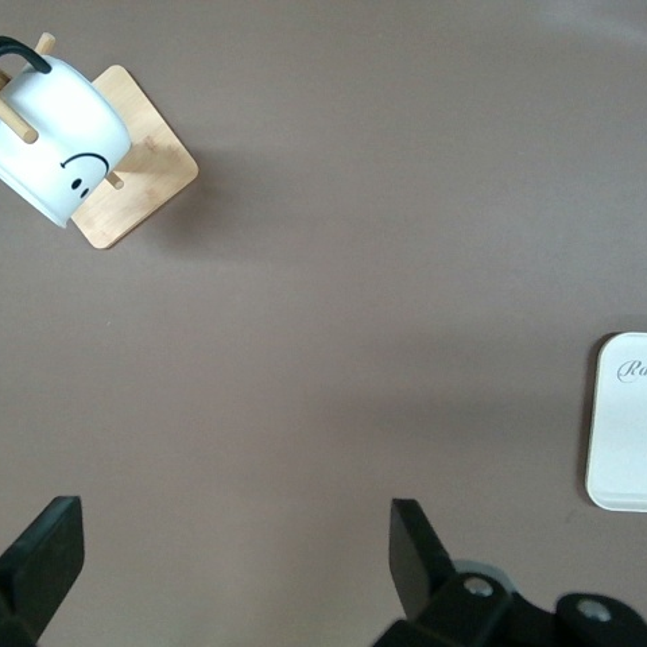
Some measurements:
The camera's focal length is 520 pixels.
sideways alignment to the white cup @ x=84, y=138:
118 mm left
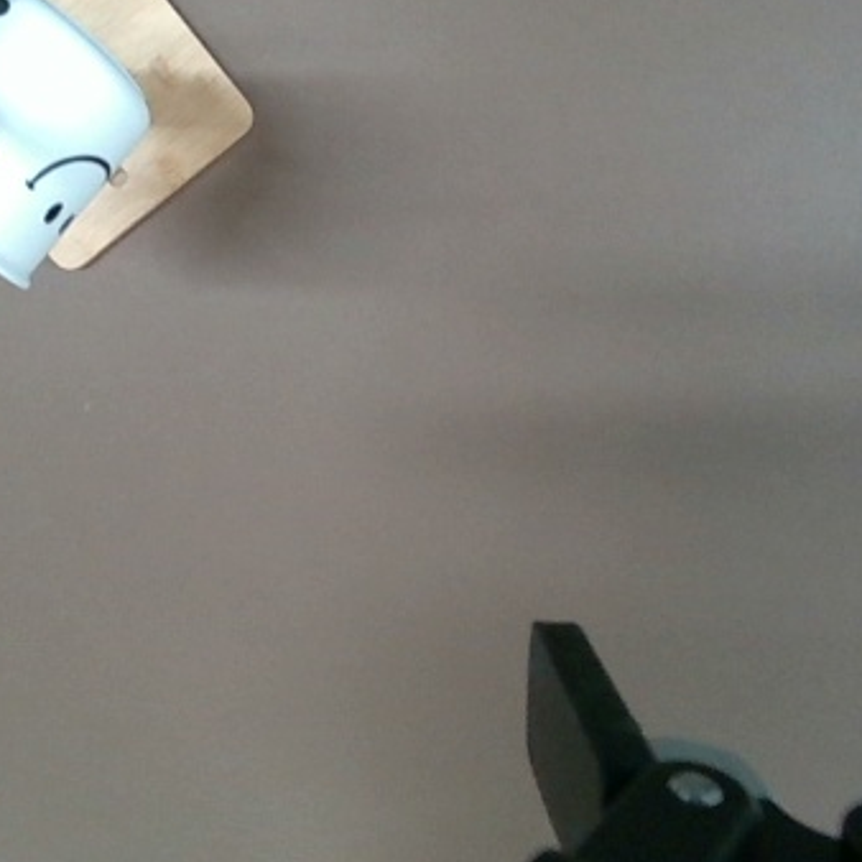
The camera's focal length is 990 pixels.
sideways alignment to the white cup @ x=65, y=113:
75 mm left
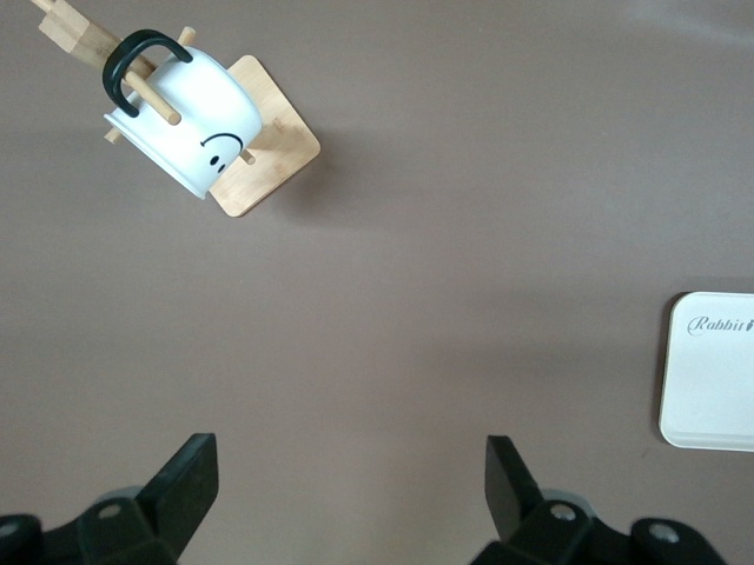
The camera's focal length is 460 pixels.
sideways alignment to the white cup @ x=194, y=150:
133 mm left
